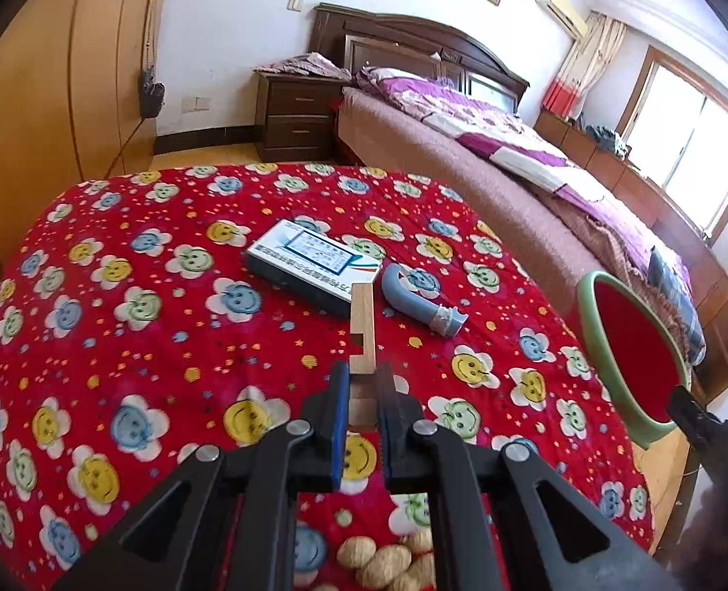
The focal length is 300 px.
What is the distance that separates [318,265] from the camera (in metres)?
0.205

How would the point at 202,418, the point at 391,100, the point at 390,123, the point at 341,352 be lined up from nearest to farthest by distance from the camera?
the point at 202,418 → the point at 341,352 → the point at 390,123 → the point at 391,100

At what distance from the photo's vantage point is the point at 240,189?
0.282 metres

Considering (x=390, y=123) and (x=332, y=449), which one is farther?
(x=390, y=123)

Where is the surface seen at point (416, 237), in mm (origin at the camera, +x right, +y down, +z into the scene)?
(52, -57, 286)

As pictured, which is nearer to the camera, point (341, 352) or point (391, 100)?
point (341, 352)

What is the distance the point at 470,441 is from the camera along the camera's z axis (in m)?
0.158

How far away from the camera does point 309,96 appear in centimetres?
129.4

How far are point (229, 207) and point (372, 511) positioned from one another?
273 mm

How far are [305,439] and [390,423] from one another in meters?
0.024

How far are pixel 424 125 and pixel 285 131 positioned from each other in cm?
75.3

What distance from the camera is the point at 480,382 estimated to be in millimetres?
189

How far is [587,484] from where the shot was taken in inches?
5.53

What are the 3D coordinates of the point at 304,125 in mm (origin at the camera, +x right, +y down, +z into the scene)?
(-324, -924, 1411)

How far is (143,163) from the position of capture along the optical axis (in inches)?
42.09

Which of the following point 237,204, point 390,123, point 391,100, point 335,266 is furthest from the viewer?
point 391,100

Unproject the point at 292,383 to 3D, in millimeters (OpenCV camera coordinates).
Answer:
(-41, 50, 162)

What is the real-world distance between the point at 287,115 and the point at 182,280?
1.496 meters

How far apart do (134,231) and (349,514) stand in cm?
27.7

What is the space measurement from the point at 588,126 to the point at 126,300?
11.576 feet

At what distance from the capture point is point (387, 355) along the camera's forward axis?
19.0 centimetres

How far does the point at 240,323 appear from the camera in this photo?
0.181 metres

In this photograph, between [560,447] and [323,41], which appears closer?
[560,447]
